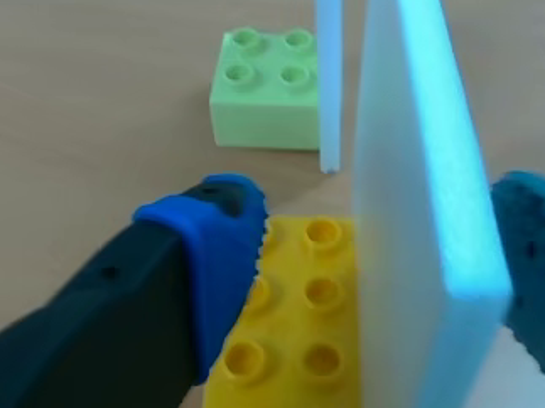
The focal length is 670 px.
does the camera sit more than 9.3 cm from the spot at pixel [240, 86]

yes

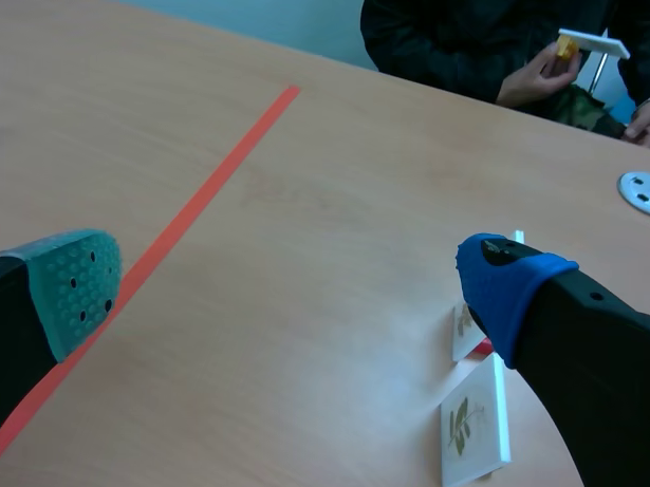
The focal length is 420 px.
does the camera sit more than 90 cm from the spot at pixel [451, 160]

no

